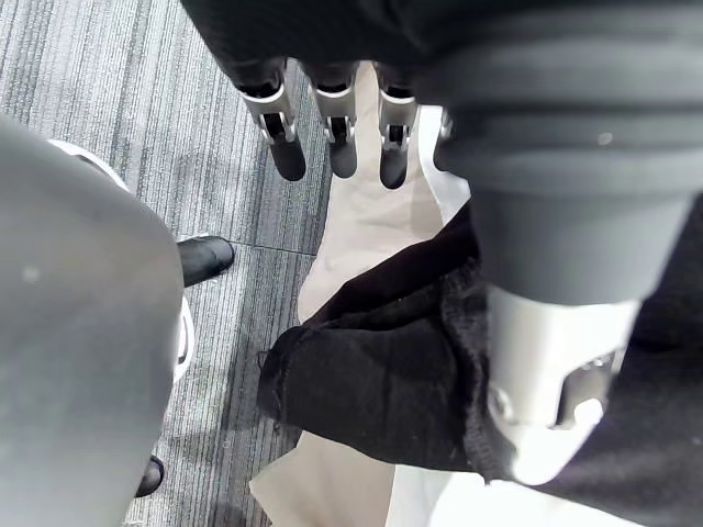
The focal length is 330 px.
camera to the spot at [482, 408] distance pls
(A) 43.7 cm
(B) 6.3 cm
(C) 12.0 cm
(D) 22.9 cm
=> C
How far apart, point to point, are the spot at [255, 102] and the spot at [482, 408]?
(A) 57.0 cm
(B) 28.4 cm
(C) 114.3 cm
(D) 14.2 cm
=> D
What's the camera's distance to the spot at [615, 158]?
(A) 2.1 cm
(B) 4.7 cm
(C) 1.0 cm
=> B
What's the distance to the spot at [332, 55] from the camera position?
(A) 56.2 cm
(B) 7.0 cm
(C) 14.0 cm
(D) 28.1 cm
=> B
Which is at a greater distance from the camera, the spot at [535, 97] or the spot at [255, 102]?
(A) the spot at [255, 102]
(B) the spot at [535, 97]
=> A
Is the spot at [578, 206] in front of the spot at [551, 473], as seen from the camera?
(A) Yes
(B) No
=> A
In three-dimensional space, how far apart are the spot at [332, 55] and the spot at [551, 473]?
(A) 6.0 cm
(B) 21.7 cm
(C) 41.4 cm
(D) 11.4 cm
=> D
